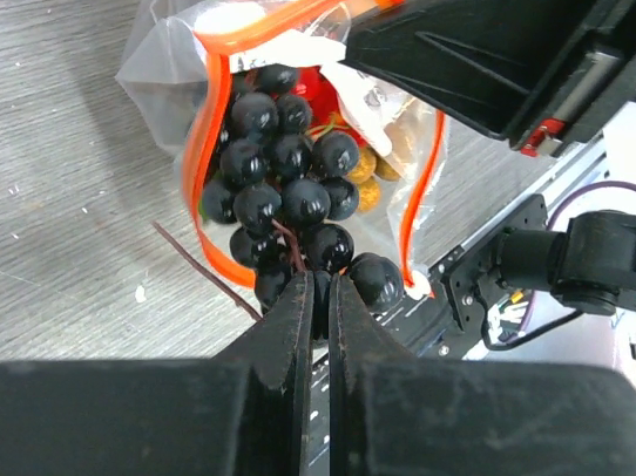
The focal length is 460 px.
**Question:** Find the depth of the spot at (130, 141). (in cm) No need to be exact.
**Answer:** 26 centimetres

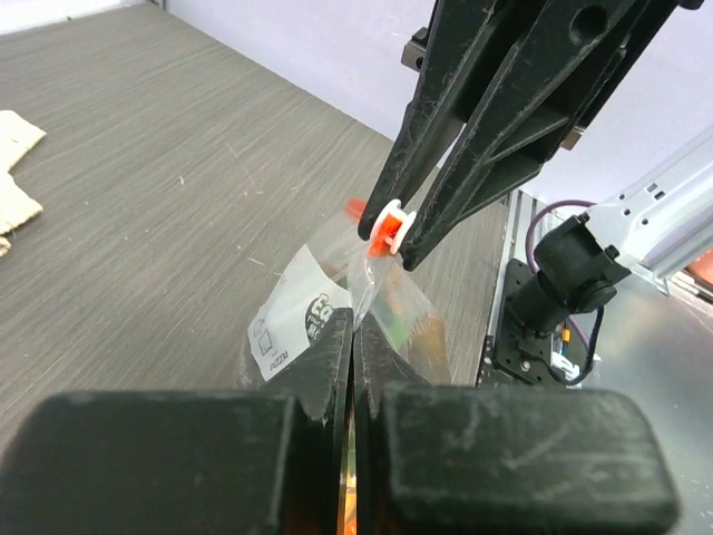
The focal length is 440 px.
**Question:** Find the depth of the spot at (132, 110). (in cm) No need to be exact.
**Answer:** 54 centimetres

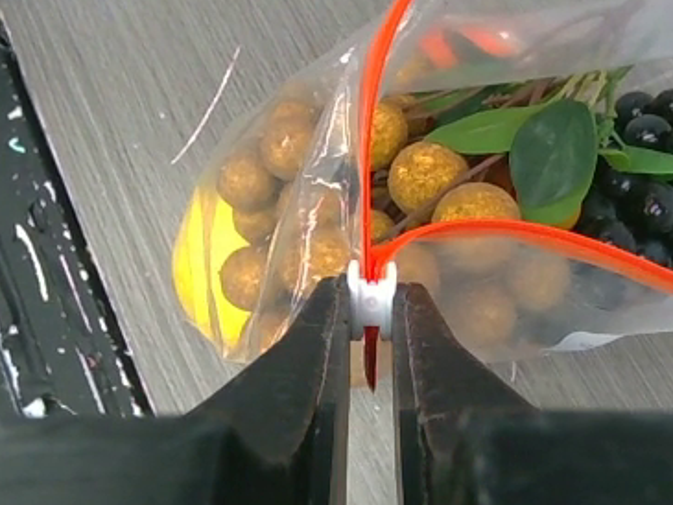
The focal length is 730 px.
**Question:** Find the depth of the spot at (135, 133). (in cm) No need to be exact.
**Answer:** 43 centimetres

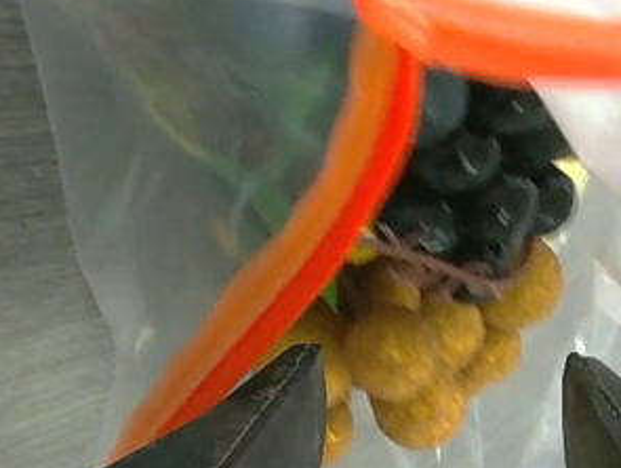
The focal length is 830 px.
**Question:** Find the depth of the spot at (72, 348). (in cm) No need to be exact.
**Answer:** 24 centimetres

